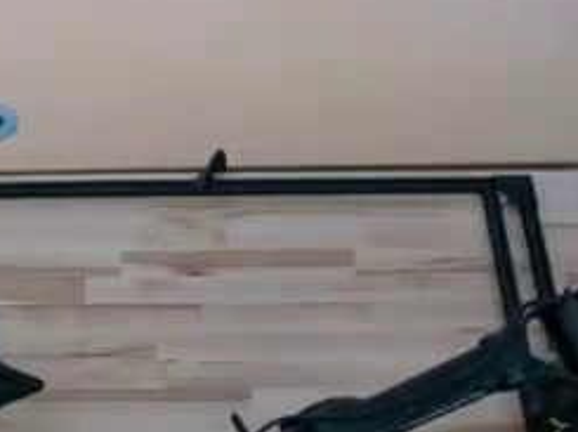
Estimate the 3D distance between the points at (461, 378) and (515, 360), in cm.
5.0
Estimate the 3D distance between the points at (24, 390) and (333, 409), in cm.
36.7
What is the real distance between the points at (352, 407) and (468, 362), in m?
0.118
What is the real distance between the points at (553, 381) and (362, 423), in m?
0.174
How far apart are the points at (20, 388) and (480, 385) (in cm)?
50.5
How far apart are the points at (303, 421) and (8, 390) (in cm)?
34.7
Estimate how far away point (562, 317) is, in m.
0.687
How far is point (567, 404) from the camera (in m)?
0.879
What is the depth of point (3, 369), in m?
0.883
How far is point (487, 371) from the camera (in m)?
0.668
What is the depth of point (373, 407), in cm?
72.2
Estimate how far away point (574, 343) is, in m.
0.677
